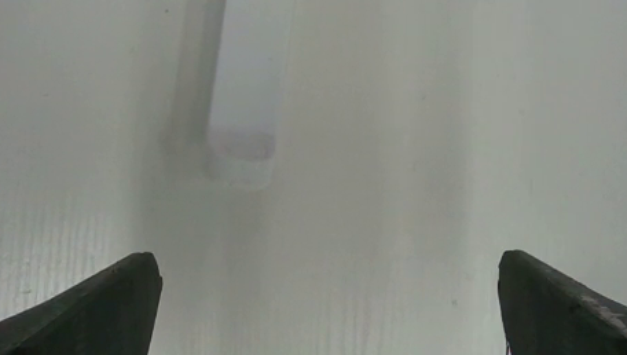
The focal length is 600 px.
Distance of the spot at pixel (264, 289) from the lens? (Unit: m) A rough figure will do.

About 0.26 meters.

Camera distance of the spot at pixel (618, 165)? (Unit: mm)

About 309 millimeters.

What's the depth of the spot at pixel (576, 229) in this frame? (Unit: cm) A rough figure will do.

About 30 centimeters.

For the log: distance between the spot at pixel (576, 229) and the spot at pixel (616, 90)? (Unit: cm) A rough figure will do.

About 8 centimeters.

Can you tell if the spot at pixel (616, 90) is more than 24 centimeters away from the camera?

Yes.

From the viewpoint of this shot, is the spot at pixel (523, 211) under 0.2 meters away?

No.

